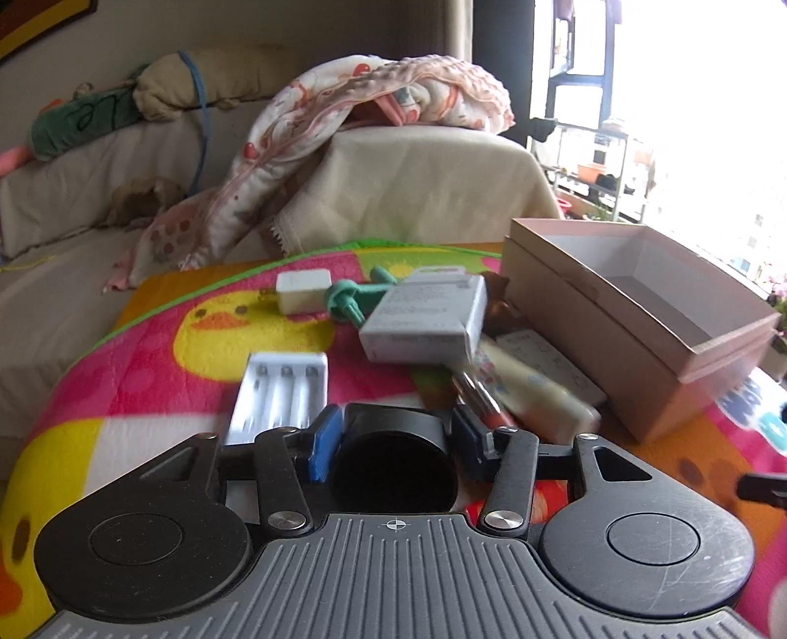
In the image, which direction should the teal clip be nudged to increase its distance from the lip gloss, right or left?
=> left
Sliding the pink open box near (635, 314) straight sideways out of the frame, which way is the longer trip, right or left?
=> left
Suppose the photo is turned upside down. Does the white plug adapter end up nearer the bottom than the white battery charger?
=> yes
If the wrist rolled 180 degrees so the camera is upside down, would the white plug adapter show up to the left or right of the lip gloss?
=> right
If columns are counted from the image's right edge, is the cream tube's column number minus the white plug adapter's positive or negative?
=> negative
